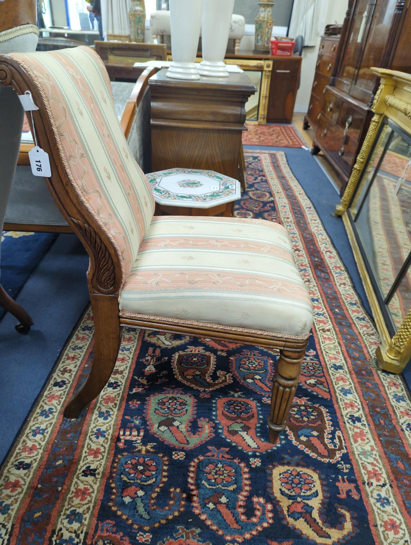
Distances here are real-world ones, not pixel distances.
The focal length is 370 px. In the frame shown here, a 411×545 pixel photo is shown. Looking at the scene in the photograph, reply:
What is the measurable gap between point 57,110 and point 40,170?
0.42 feet

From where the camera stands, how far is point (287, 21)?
17.6 feet

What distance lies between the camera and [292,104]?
499cm

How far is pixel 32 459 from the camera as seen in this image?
1.09 metres

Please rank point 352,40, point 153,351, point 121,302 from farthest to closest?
point 352,40
point 153,351
point 121,302

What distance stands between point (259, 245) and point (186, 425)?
2.09 ft

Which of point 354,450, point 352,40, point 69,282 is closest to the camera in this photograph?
point 354,450

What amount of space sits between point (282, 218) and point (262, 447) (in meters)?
1.78

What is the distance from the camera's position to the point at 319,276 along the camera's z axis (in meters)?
2.05

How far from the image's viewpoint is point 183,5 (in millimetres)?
1624

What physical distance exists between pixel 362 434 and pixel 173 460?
0.63 m

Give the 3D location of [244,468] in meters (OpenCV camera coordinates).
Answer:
(0.12, 0.59, 1.10)

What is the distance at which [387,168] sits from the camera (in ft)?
6.66

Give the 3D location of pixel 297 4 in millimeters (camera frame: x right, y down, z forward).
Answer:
(1269, -3707, 5094)

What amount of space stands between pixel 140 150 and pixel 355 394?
5.23 ft

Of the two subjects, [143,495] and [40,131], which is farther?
[143,495]

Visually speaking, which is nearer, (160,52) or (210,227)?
(210,227)

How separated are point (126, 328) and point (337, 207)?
1883 millimetres

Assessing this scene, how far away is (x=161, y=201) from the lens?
159cm

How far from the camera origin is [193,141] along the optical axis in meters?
1.98

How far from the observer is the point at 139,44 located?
11.7ft

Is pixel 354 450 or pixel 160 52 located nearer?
pixel 354 450

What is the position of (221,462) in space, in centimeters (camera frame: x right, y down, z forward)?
(5, 58, 112)
